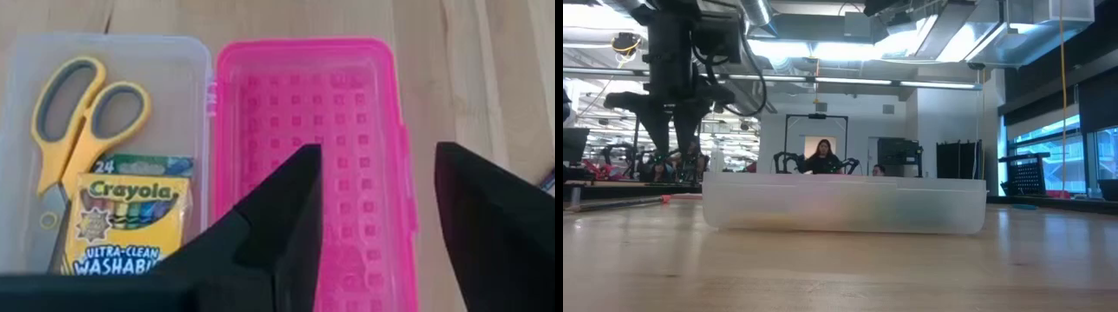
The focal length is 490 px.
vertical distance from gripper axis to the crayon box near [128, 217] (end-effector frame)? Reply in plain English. Move 13.3 cm down.
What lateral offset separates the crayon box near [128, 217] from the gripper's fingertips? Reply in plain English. My estimate is 14.2 cm to the left.
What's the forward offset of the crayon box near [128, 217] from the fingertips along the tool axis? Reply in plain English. Approximately 16.8 cm.
